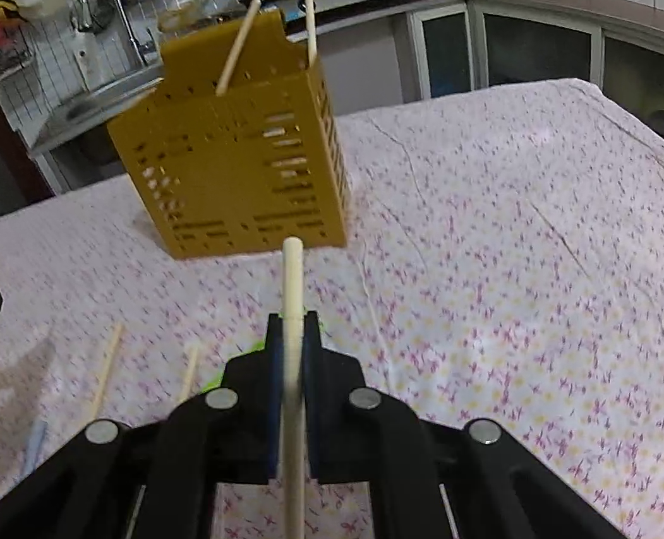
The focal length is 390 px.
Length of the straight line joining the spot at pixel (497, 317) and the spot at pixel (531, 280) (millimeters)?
Approx. 37 millimeters
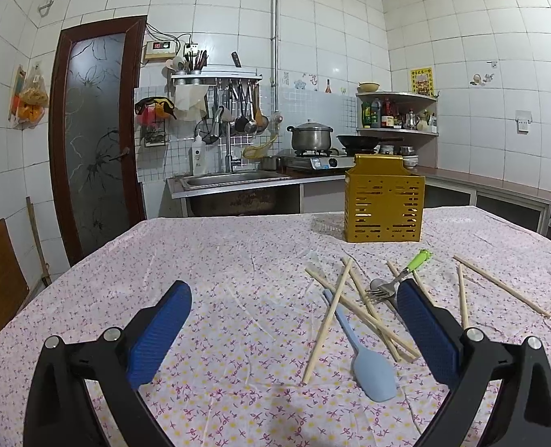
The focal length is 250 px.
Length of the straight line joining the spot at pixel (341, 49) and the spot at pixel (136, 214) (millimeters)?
Approx. 2065 millimeters
